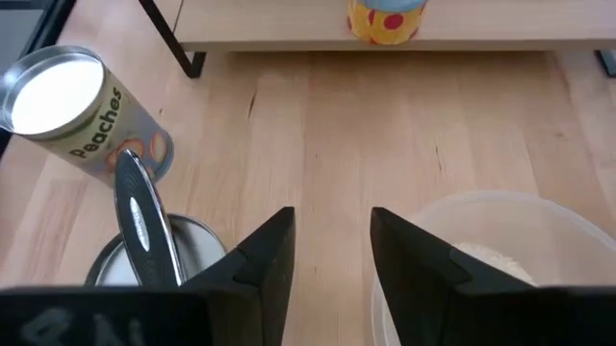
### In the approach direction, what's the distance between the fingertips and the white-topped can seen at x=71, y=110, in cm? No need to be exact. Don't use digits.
nine centimetres

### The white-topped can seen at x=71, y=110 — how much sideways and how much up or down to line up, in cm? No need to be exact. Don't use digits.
fifteen centimetres to the left, three centimetres up

